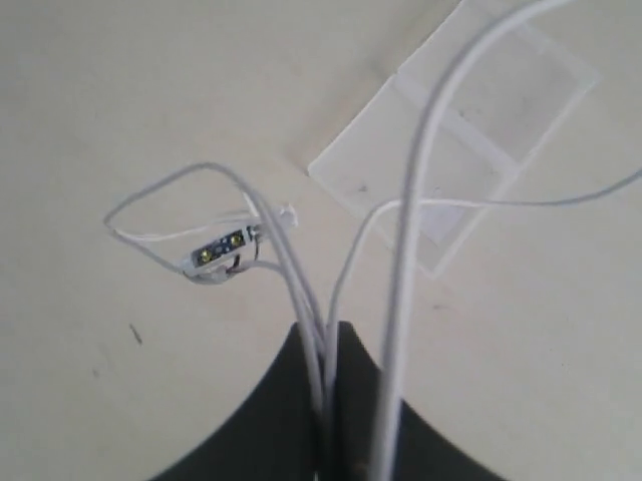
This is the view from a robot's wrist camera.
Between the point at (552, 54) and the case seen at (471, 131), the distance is 8.9 centimeters.
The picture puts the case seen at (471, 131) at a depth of 35.5 centimeters.
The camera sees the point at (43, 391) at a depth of 31.1 centimeters.
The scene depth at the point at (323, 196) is 34.2 centimeters.
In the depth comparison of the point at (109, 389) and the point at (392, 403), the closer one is the point at (392, 403).
